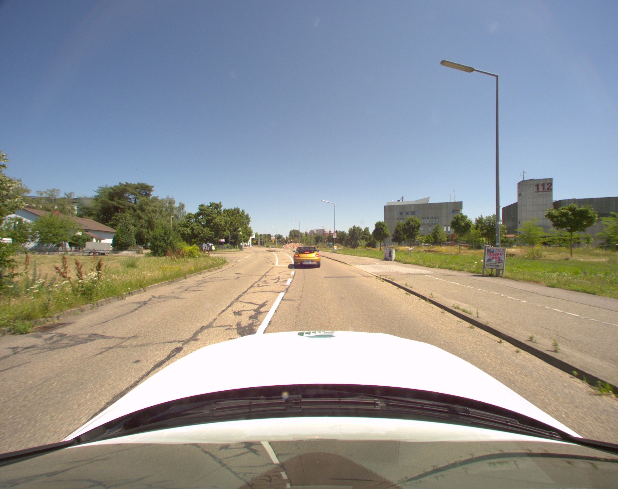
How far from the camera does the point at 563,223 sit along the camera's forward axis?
64.6 feet

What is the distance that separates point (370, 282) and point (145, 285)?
27.9 feet

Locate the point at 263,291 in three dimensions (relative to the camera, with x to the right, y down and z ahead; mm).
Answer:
(-1683, 1614, 7874)

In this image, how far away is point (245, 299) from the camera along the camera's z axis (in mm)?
6723

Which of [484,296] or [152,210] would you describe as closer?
[484,296]

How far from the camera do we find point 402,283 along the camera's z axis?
8.56 meters

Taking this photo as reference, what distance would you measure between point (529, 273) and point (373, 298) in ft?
28.2

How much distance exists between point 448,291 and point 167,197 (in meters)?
88.6

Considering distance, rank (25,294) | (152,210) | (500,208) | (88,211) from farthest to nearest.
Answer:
1. (88,211)
2. (152,210)
3. (500,208)
4. (25,294)

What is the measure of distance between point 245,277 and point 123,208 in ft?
248

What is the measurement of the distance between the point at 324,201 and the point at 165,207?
62094mm

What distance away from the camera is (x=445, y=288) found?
718 cm

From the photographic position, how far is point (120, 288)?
290 inches

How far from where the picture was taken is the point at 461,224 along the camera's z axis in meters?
30.5

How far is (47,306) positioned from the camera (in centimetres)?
527

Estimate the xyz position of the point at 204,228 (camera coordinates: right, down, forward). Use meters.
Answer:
(-21.17, -2.72, 44.91)

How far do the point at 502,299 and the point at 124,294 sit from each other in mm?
10752

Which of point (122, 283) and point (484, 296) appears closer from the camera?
point (484, 296)

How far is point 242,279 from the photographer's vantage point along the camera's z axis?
36.0 ft

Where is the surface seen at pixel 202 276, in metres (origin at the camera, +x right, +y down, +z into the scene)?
(-5.96, 1.77, 12.41)

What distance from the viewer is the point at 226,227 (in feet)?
160

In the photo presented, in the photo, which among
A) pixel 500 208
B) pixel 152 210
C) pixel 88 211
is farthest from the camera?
pixel 88 211

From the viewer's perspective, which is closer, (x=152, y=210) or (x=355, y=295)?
(x=355, y=295)
